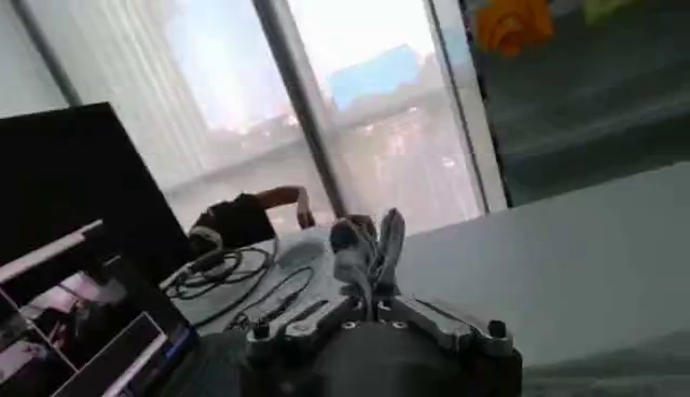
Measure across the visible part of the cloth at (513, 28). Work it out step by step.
Physical span ≈ 19.2 cm
Endpoints: (478, 28), (552, 28)
Span in pixels = 552 − 478 = 74 px
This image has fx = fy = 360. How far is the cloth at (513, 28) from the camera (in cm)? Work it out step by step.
Depth = focal length × physical span / span in pixels = 360 × 19.2 / 74 = 93.4 cm
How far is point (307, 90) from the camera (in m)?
1.74
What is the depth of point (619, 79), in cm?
131.2
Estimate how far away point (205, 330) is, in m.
0.60
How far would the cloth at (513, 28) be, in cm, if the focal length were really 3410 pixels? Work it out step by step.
Depth = focal length × physical span / span in pixels = 3410 × 19.2 / 74 = 884.8 cm
